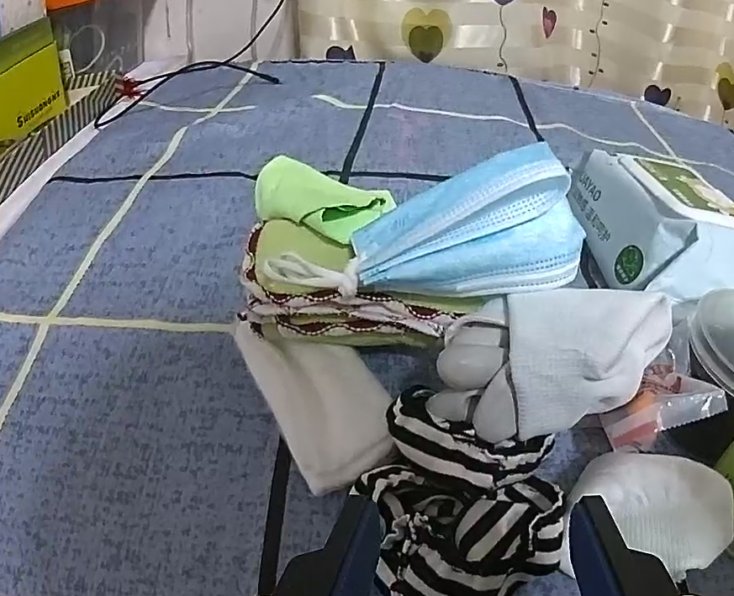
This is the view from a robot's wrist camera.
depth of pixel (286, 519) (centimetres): 18.6
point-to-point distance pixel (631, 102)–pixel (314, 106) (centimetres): 41.2
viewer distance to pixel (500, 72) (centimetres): 62.5
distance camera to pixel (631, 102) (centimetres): 59.1
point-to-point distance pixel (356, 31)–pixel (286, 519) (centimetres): 61.2
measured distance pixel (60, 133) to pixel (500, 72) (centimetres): 53.5
